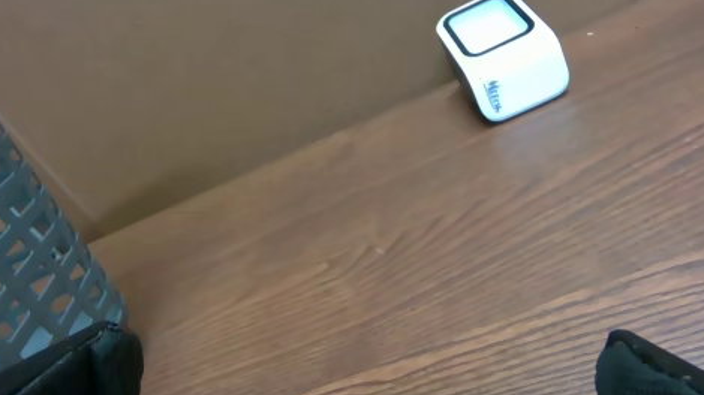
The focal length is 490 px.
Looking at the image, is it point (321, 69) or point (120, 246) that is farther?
point (120, 246)

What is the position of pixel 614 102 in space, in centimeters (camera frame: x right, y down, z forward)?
(22.6, -8.2, 40.8)

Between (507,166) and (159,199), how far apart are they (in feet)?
1.682

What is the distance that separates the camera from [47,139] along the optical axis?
2.163ft

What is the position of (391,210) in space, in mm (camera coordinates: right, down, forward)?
(36, 11, 433)

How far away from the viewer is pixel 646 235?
28.9cm

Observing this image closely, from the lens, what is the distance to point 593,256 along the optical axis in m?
0.295

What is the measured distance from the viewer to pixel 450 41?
0.481 meters

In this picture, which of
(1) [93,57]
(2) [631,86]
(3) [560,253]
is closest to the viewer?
(3) [560,253]

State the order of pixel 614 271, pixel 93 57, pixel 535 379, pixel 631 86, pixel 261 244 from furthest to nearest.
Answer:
pixel 93 57, pixel 261 244, pixel 631 86, pixel 614 271, pixel 535 379

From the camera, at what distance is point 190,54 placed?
591mm

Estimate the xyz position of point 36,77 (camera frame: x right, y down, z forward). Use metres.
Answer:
(-0.395, -0.151, 0.608)

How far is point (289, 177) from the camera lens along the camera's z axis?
58.2 centimetres

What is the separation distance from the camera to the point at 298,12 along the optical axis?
562mm

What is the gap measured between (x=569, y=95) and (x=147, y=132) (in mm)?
519

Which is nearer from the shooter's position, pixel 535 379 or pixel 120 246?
pixel 535 379

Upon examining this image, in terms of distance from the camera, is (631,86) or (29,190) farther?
(631,86)

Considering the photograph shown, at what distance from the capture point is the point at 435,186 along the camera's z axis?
430mm

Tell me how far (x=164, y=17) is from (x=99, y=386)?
0.566 metres

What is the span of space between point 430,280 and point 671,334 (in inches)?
5.78

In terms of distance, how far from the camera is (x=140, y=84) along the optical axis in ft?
2.015

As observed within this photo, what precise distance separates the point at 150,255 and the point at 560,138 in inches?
18.42

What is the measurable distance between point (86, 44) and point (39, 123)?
140 millimetres
